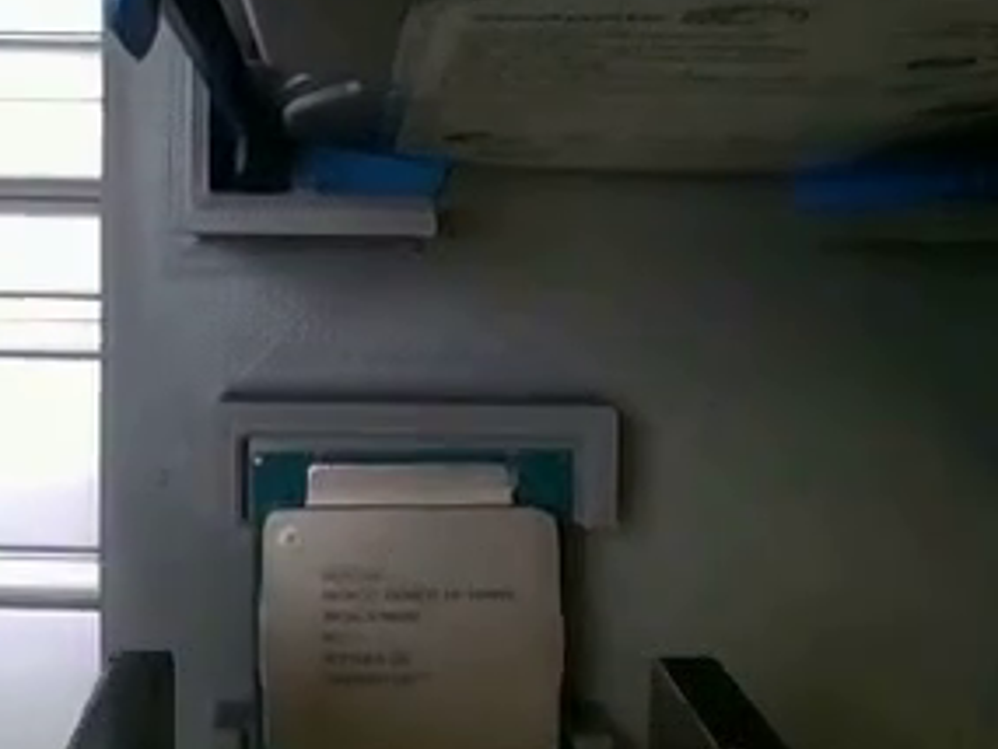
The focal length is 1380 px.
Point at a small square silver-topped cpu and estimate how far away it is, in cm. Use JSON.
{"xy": [411, 621], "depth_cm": 19.0}
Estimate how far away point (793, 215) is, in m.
0.201
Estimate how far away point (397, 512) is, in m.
0.191
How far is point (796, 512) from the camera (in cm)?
20.3
